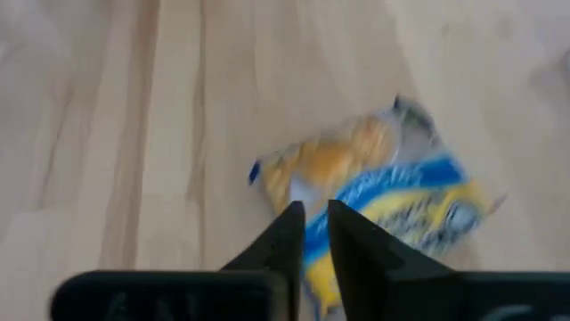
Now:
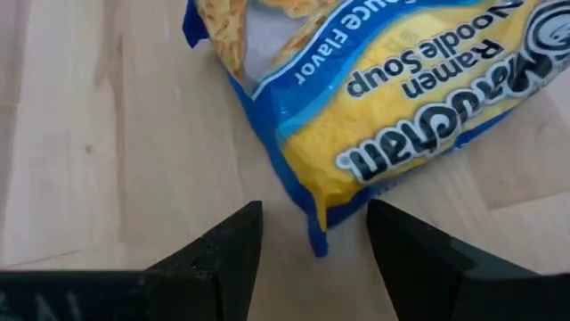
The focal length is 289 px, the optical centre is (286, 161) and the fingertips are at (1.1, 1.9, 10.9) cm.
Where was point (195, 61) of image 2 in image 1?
[251, 192]
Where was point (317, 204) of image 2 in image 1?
[322, 304]
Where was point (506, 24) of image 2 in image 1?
[438, 209]
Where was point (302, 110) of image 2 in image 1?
[319, 250]
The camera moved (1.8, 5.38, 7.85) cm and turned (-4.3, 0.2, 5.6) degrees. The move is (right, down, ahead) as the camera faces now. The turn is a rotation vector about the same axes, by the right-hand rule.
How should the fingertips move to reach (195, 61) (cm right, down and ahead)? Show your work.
Same point in image 1: (251, 192)
Lens distortion: small
Corrected for the turn = (251, 192) rotated by (4.3, -0.2, -5.6) degrees = (252, 174)
Parallax in y = 174 − 61 = 113 px
Pixels from centre = 174 − 161 = 13 px
Depth = (focal length × move down − pixels from centre × move ahead) / parallax = (289 × 5.38 − 13 × 7.85) / 113 = (1554.82 − 102.05) / 113 = 1452.77 / 113 = 12.9 cm
Right of the camera = (x − centre x) × depth / focal length = (195 − 286) × 12.9 / 289 = -4.1 cm
Down from the camera = (y − centre y) × depth / focal length = (61 − 161) × 12.9 / 289 = -4.5 cm
Offset = (right, down, depth) − fingertips = (-4.1, -4.5, 12.9) − (1.1, 1.9, 10.9) = (-5.2, -6.4, 2.0) cm
Would closing now pinch that exact spot? no
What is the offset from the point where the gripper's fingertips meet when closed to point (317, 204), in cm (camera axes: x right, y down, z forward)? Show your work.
Same point in image 1: (322, 304)
Lens distortion: small
Corrected for the turn = (322, 304) rotated by (4.3, -0.2, -5.6) degrees = (332, 274)
Parallax in y = 274 − 204 = 70 px
Pixels from centre = 274 − 161 = 113 px
Depth = (focal length × move down − pixels from centre × move ahead) / parallax = (289 × 5.38 − 113 × 7.85) / 70 = (1554.82 − 887.05) / 70 = 667.77 / 70 = 9.5 cm
Right of the camera = (x − centre x) × depth / focal length = (317 − 286) × 9.5 / 289 = 1.0 cm
Down from the camera = (y − centre y) × depth / focal length = (204 − 161) × 9.5 / 289 = 1.4 cm
Offset = (right, down, depth) − fingertips = (1.0, 1.4, 9.5) − (1.1, 1.9, 10.9) = (-0.1, -0.5, -1.4) cm
Would closing now pinch that exact spot? yes
